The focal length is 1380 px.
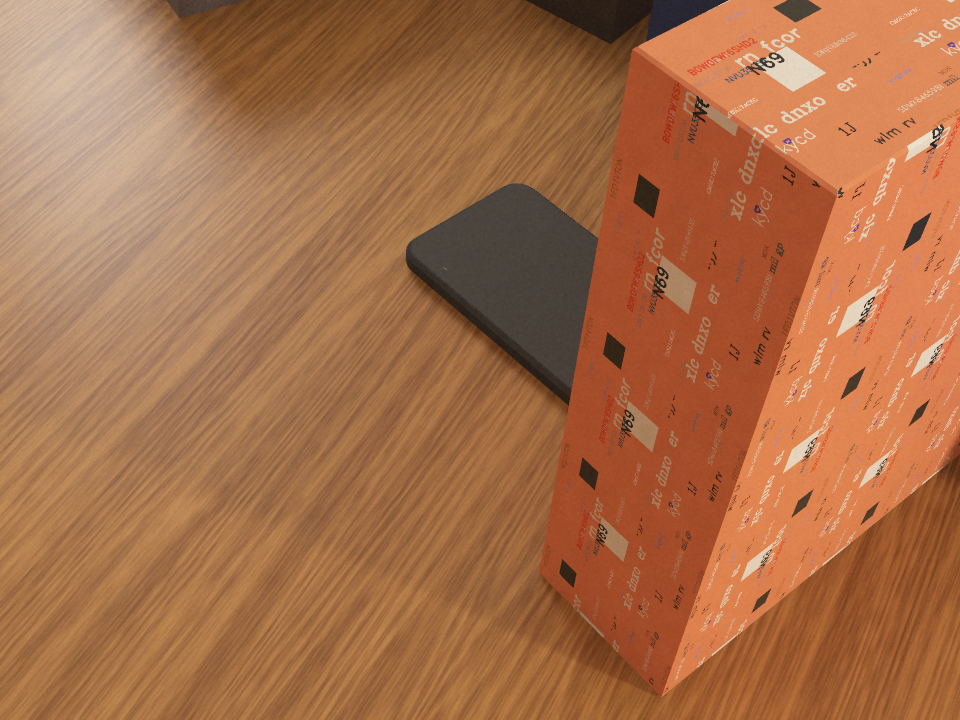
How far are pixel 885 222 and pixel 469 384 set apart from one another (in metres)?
0.242

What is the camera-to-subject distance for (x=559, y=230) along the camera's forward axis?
1.878 feet

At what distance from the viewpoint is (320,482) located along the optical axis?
0.493m

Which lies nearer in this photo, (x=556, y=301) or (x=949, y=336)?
(x=949, y=336)

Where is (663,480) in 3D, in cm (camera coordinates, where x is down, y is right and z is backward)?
(3.3, 5.1, -38.2)

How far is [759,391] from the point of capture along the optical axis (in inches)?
12.96

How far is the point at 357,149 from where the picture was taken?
2.000 feet

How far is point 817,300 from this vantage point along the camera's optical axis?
0.310 m

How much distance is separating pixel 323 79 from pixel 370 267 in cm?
12.3

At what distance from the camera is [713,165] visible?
0.304 meters

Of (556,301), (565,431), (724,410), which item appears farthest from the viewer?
(556,301)

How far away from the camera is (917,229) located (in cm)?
32.5

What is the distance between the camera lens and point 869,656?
1.512ft

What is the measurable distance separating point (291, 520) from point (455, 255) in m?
0.137

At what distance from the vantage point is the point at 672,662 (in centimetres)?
42.8

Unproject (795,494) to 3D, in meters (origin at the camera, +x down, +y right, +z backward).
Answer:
(0.039, 0.091, -0.400)

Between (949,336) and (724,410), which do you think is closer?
(724,410)

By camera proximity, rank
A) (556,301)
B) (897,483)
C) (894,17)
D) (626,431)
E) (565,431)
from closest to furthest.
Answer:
1. (894,17)
2. (626,431)
3. (565,431)
4. (897,483)
5. (556,301)

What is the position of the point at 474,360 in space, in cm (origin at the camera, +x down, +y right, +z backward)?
(0.0, -0.2, -53.4)

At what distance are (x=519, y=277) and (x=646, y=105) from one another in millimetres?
244

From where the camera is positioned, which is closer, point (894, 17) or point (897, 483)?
point (894, 17)

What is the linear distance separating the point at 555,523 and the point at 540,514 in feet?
0.144

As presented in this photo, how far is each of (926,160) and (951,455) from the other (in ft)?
0.777
